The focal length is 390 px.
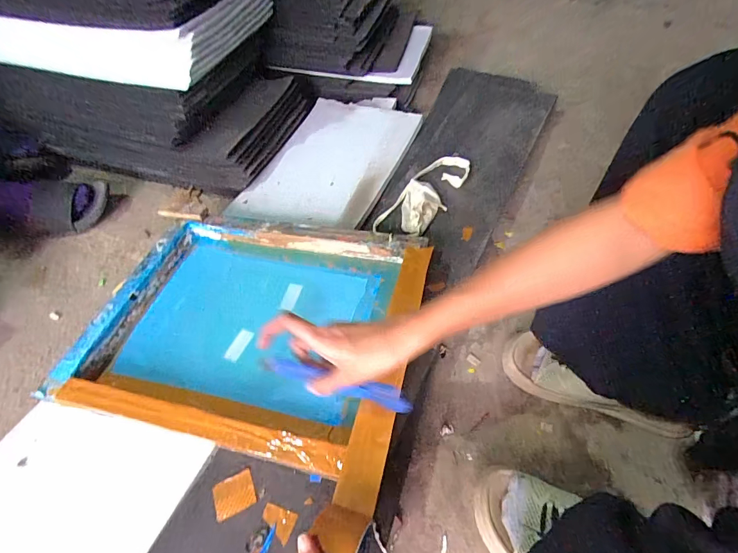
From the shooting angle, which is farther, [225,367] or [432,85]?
[432,85]

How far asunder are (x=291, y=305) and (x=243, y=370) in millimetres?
126

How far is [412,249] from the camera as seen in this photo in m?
0.595

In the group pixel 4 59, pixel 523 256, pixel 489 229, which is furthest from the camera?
pixel 4 59

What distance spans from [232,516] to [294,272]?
34.9 cm

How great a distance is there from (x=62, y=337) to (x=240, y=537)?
48.9 cm

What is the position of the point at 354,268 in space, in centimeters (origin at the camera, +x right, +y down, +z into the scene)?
(-2.4, -1.3, 63.9)

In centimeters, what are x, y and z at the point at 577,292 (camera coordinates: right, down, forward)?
(18.1, 1.4, 33.6)

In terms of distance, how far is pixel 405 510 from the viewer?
0.488 meters

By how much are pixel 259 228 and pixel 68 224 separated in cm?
44.4

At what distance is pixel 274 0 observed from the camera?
85.6 centimetres

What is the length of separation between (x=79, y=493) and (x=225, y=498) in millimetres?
194

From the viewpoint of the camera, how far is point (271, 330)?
14.00 inches

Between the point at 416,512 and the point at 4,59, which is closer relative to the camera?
the point at 416,512

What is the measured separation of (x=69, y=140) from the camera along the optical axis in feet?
2.816

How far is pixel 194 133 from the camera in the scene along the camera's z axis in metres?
0.764

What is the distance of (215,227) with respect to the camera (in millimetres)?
685

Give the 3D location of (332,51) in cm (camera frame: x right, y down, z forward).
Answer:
(-8.5, -51.7, 88.8)

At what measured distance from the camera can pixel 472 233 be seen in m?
0.702

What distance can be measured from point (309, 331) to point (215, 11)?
2.204 ft

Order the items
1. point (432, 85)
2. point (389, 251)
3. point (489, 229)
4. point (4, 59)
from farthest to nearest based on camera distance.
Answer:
point (432, 85) > point (4, 59) > point (489, 229) > point (389, 251)

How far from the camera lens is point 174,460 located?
480 millimetres

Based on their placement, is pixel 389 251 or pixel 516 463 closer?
pixel 516 463
